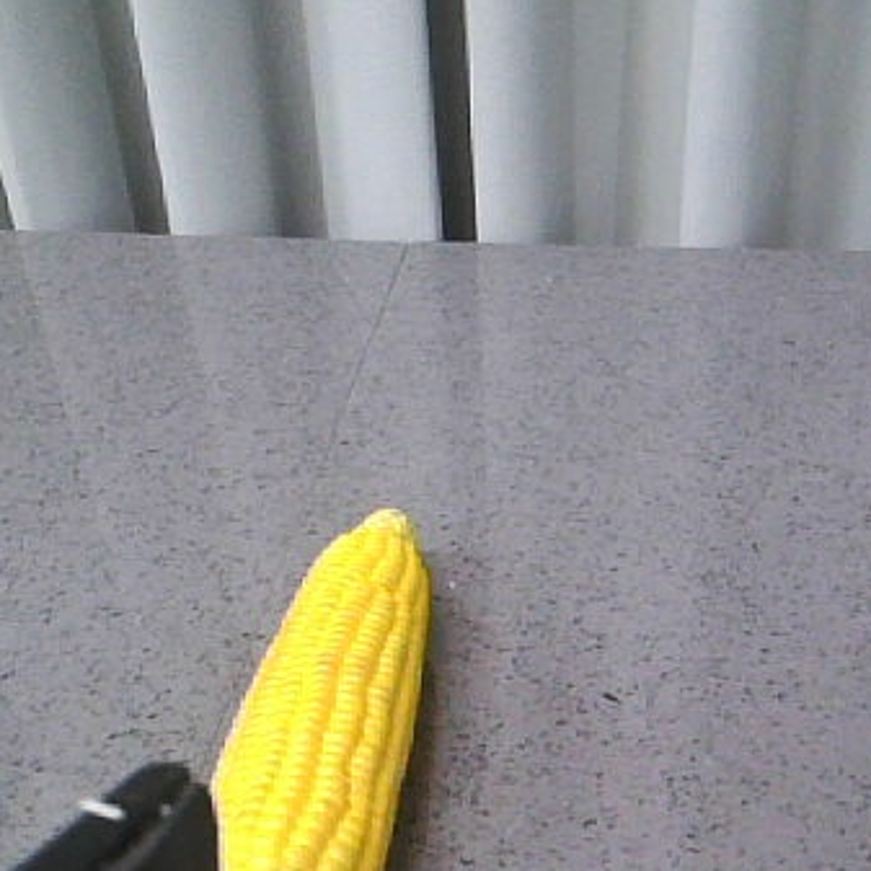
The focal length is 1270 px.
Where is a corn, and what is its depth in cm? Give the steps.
Pixel: (314, 758)
Edge pixels: (232, 727), (404, 765)
Size in pixels = sqrt((404 - 232)**2 + (765 - 727)**2) = 176 px
Physical size ~ 4.7 cm
Depth = focal length * physical size / size in pixels = 1270 * 4.7 / 176 = 33.9 cm
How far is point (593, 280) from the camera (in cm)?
67.1
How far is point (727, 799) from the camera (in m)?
0.378
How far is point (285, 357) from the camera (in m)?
0.602
